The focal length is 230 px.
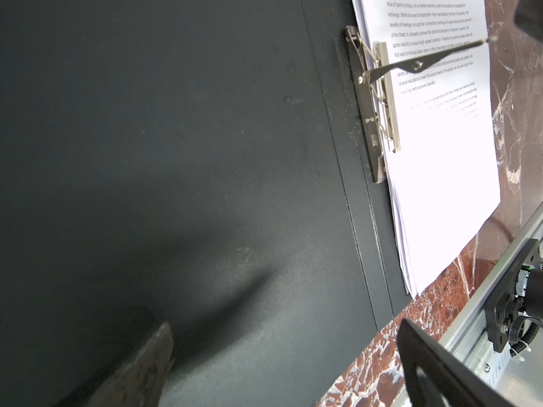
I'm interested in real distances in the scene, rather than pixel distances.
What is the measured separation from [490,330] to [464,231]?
0.142 metres

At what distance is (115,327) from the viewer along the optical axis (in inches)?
3.68

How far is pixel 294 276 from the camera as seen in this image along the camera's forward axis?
133 millimetres

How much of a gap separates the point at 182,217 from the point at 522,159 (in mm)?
496

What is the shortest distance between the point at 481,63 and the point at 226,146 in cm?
31.4

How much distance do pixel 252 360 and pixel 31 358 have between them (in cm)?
8.7

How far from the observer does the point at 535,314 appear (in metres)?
0.288

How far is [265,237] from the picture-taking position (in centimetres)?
12.4

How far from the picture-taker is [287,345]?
132 mm

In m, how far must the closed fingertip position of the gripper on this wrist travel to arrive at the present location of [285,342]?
0.045

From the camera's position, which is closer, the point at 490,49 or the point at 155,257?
the point at 155,257

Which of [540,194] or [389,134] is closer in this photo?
[389,134]

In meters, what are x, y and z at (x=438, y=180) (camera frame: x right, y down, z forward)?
(0.157, -0.020, 0.205)

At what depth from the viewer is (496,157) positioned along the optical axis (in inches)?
11.14

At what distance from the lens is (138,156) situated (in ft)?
0.313

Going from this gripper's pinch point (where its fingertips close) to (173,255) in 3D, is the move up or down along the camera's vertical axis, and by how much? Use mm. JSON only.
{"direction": "up", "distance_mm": 29}

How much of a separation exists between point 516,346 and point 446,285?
26.5 centimetres

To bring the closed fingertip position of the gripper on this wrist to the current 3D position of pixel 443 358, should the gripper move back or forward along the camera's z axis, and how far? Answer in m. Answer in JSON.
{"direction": "back", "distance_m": 0.027}

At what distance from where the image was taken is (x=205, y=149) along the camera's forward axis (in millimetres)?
108

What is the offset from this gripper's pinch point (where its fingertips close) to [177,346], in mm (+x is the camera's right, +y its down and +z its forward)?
(-46, 9, 10)

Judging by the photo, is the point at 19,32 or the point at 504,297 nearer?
the point at 19,32

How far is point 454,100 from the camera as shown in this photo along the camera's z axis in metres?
0.216

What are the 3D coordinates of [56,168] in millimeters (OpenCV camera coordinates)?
(-75, -12, 84)

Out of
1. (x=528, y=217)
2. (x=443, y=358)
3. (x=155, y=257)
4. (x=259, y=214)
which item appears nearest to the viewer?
(x=443, y=358)

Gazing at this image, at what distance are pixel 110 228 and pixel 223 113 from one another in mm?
66

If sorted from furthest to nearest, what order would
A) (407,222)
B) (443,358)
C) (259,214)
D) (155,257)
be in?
(407,222)
(259,214)
(155,257)
(443,358)

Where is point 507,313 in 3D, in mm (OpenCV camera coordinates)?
(309, 135, 282)
